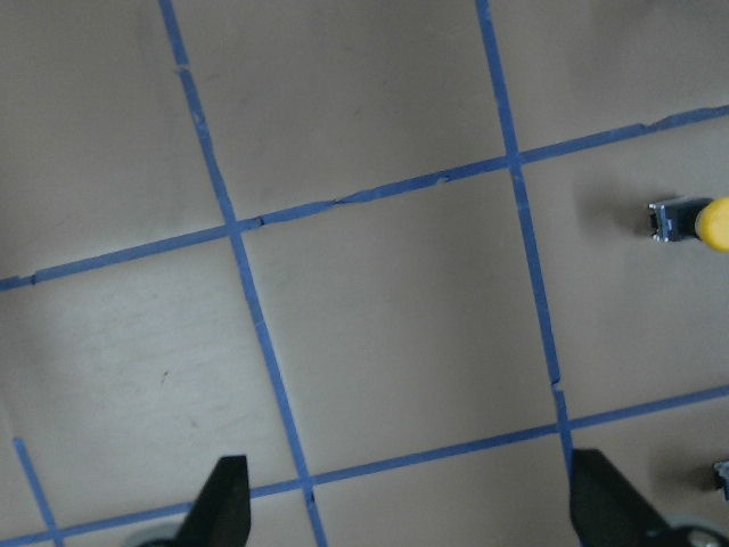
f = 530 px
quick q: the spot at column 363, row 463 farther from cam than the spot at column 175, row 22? yes
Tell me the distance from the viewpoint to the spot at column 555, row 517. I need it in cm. 48.5
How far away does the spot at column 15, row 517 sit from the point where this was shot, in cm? 49.5
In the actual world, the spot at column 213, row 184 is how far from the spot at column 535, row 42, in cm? 27.9
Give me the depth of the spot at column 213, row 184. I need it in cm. 43.4
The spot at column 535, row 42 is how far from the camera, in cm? 41.1
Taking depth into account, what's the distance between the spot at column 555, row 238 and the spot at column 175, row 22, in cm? 34.8
